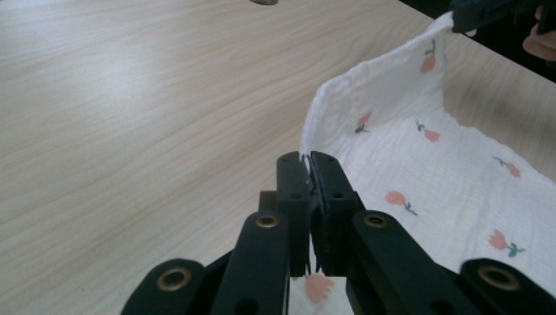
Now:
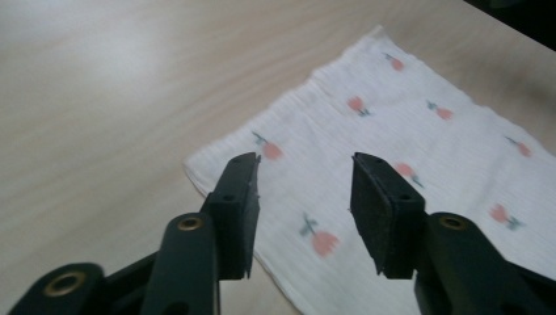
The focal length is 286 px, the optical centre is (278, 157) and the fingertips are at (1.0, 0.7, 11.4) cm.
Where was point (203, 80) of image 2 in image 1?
[190, 104]
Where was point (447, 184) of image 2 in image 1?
[442, 210]
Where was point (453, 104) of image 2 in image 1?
[439, 125]
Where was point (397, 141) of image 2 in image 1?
[388, 167]
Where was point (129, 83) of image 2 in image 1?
[113, 107]
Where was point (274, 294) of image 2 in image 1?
out of view
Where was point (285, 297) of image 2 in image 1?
out of view
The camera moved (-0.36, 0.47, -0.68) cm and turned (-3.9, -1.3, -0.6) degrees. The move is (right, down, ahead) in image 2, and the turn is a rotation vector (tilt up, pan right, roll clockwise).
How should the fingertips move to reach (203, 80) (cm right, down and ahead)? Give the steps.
Match in image 1: (190, 104)
Lens distortion: small
Without the rotation = (190, 104) rotated by (3.9, 1.3, 0.6) degrees = (196, 83)
Parallax in x = 196 - 203 = -7 px, too small to triangulate
Estimated depth ≈ 24.4 cm
Right of the camera = (x - centre x) × depth / focal length = (203 - 278) × 24.4 / 286 = -6.4 cm
Down from the camera = (y - centre y) × depth / focal length = (80 - 157) × 24.4 / 286 = -6.6 cm
From the fingertips = (right, down, depth) - fingertips = (-6.4, -6.6, 24.4) - (1.0, 0.7, 11.4) = (-7.4, -7.3, 13.0) cm
Between the fingers? no
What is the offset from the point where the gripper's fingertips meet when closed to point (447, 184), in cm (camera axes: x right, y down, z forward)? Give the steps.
Match in image 1: (442, 210)
Lens distortion: small
Without the rotation = (442, 210) rotated by (3.9, 1.3, 0.6) degrees = (448, 192)
Parallax in y = 192 - 184 = 8 px, too small to triangulate
Estimated depth ≈ 23.1 cm
Right of the camera ≈ 13.8 cm
Down from the camera ≈ 2.2 cm
From the fingertips = (right, down, depth) - fingertips = (13.8, 2.2, 23.1) - (1.0, 0.7, 11.4) = (12.8, 1.5, 11.7) cm
Between the fingers? no
